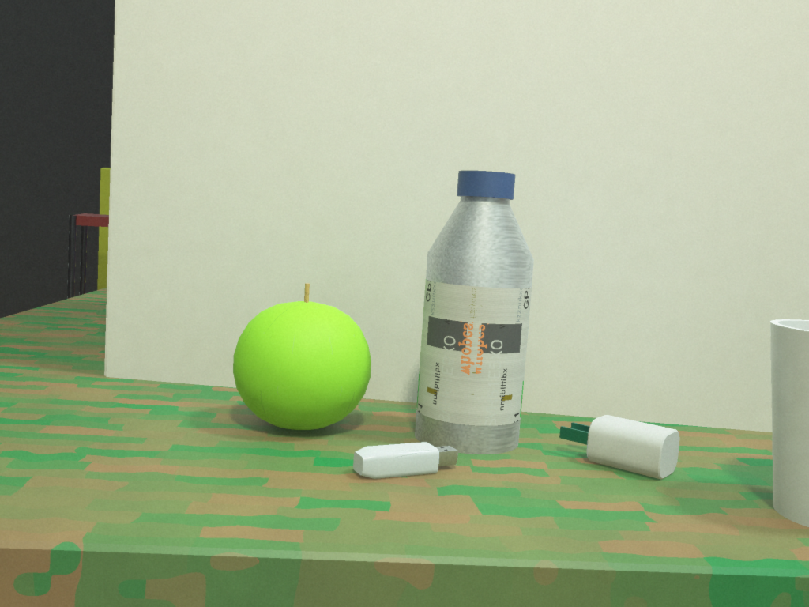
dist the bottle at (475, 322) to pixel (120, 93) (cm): 28.1
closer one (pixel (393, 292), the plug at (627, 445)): plug at (627, 445)
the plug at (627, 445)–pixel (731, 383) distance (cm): 14.6
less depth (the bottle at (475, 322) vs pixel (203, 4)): bottle at (475, 322)
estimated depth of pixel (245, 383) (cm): 40.8
